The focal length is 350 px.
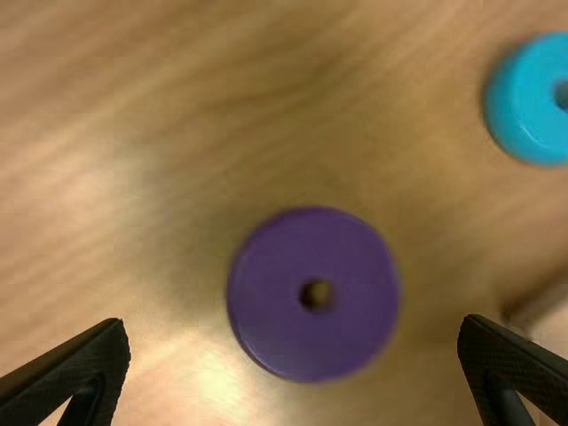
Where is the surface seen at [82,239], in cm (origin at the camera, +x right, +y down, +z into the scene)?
(-9.1, 1.2, 15.3)

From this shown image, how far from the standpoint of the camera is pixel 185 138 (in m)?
0.158

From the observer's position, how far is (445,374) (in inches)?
6.73

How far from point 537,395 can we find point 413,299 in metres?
0.115

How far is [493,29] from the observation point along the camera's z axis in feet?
0.579

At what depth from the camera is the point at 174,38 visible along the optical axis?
158mm

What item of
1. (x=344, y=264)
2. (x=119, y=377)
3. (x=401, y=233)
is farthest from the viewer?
(x=401, y=233)

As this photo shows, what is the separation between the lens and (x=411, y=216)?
170mm

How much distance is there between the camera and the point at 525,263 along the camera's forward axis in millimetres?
177

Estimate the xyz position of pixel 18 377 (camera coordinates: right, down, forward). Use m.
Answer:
(-0.047, 0.029, 0.061)

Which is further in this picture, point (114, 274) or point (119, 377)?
point (114, 274)

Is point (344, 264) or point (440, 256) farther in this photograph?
point (440, 256)

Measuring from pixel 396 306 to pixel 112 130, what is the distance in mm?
147

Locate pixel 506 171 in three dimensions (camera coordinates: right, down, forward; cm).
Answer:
(11.2, -2.0, 17.6)

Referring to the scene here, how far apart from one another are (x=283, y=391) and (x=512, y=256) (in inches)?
5.24

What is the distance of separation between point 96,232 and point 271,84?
0.104 metres

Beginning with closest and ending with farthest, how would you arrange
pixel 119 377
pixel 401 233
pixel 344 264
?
1. pixel 119 377
2. pixel 344 264
3. pixel 401 233

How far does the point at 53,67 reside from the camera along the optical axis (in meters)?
0.152

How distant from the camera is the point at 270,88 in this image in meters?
0.163

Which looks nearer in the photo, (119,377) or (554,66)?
(119,377)

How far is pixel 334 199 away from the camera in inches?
6.53

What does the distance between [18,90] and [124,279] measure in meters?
0.095

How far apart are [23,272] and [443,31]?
0.748ft
